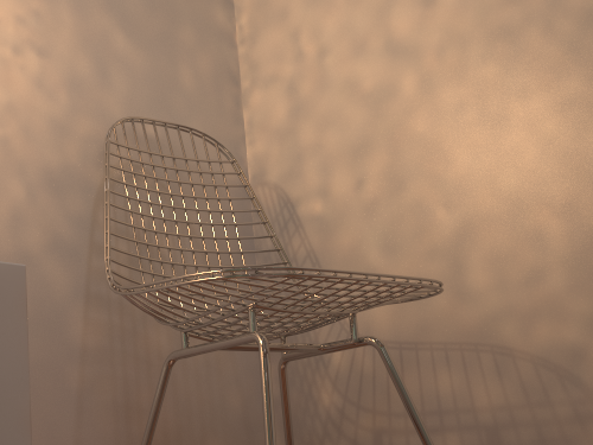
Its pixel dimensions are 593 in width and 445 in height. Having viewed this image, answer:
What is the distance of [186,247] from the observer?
2243 mm

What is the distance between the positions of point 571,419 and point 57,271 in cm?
98

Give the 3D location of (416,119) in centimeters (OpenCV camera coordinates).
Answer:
(25, -22, 221)

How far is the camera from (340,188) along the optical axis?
231 centimetres

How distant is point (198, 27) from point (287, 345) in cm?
91

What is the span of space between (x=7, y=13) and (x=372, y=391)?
1054mm

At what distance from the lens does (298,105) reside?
7.91ft

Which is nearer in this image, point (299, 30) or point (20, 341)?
point (20, 341)

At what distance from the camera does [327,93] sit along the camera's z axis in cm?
236

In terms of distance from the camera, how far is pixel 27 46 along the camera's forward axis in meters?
2.00

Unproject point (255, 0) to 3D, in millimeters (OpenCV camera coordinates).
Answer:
(-100, -535, 2536)

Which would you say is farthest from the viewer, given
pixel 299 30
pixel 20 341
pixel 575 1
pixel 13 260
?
pixel 299 30

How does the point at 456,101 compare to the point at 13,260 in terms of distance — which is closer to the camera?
the point at 13,260

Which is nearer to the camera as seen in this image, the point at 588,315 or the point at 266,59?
the point at 588,315

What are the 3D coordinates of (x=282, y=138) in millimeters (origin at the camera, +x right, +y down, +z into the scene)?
(-33, -194, 2426)

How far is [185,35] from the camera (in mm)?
2399

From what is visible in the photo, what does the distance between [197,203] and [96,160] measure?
22 cm

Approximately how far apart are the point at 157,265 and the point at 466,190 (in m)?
0.65

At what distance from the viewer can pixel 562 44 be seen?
6.68 ft

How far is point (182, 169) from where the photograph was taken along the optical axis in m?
2.14

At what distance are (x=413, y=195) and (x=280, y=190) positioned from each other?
0.35m

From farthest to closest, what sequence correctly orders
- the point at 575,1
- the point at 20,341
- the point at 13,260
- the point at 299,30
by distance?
the point at 299,30 > the point at 575,1 > the point at 13,260 > the point at 20,341

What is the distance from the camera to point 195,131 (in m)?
2.22
